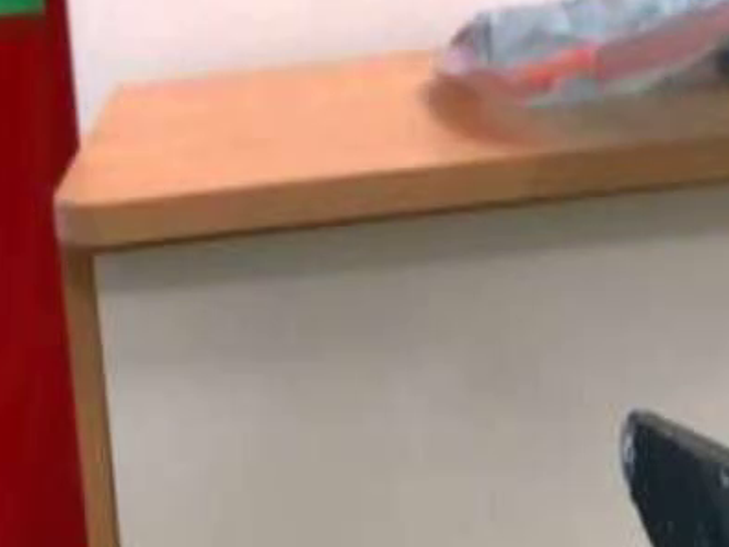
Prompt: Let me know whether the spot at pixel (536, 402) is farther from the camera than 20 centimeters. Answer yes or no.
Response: yes

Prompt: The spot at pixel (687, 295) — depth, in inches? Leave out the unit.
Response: 15.0

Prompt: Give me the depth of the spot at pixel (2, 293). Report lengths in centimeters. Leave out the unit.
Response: 81.0

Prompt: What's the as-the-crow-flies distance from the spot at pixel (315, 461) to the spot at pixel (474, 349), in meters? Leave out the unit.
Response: 0.069

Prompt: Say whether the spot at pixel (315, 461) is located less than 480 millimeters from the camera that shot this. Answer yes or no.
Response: yes

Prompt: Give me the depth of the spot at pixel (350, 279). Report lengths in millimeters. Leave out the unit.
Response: 351

